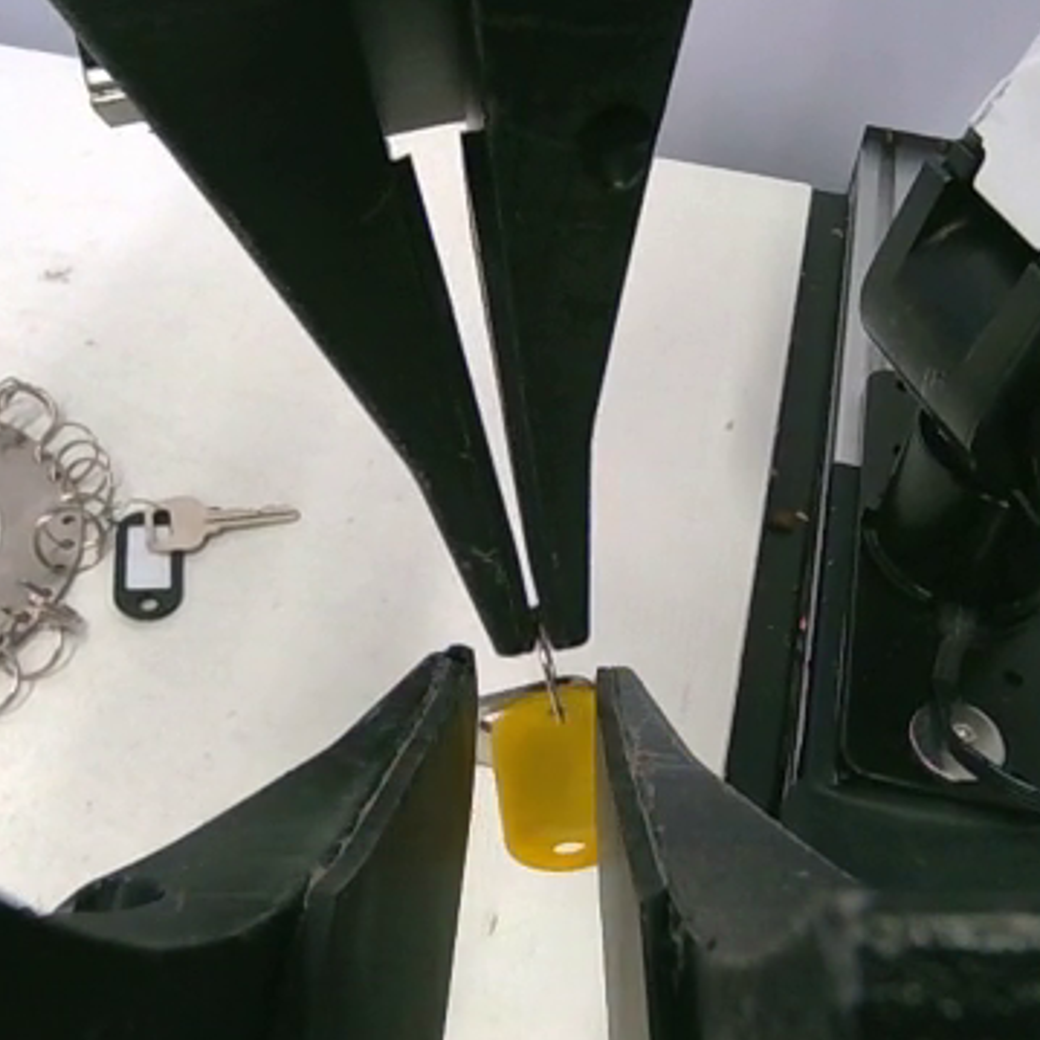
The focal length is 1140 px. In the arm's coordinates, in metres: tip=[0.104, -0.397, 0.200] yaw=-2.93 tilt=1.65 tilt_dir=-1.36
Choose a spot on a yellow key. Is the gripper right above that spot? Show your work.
Yellow key: at (543, 777)
Where the gripper would land: (521, 797)
Error right in the image ≈ 0.004 m
Error up in the image ≈ 0.002 m
Image right, in the arm's axes = (cos(yaw), sin(yaw)) = (cos(-2.93), sin(-2.93)) = (-0.978, -0.210)
Image up, in the arm's axes = (-sin(yaw), cos(yaw)) = (0.210, -0.978)
Move = error right × image right + error up × image up = 0.004 × (-0.978, -0.210) + 0.002 × (0.210, -0.978) = (-0.003, -0.003) m
New position = tip + move = (0.104, -0.397) + (-0.003, -0.003) = (0.101, -0.400) m
Distance to move = √((-0.003)² + (-0.003)²) = 0.004 m
Lined up (within 0.02 m)? 0.004 < 0.02, so yes
